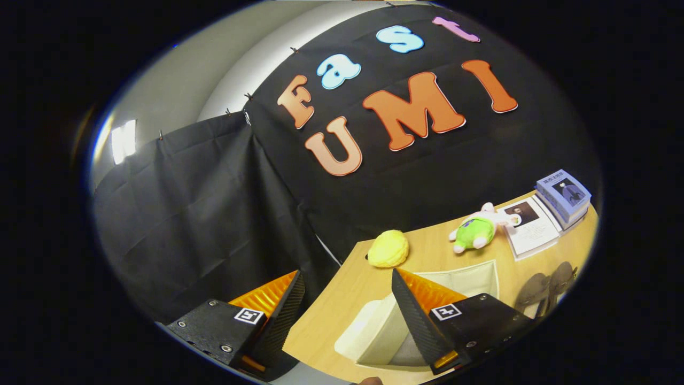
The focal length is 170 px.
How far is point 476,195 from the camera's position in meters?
0.619

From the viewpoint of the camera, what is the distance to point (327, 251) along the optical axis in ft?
3.809

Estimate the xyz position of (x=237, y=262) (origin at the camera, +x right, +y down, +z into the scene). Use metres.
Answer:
(-0.571, 0.377, 0.734)

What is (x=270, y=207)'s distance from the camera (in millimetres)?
962

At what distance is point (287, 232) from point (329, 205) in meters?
0.316

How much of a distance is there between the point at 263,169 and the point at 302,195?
315 millimetres

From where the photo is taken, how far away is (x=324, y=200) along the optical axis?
1.022 meters

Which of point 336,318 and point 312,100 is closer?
point 336,318

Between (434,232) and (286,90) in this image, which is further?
(286,90)

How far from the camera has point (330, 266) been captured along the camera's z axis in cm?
109.8

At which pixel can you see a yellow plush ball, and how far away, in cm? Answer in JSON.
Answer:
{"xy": [388, 248], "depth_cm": 58.5}

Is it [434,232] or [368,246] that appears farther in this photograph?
[368,246]

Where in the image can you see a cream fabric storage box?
[371,327]

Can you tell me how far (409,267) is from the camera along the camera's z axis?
541 millimetres

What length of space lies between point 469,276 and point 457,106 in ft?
2.193

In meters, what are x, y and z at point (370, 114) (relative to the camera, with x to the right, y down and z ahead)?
(0.101, -0.421, 0.672)

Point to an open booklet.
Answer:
[529, 227]

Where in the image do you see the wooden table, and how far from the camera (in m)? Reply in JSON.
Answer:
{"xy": [342, 307], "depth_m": 0.520}

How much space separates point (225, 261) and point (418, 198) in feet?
3.381

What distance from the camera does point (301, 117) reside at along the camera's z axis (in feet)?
2.709

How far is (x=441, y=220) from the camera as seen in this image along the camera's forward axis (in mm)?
752
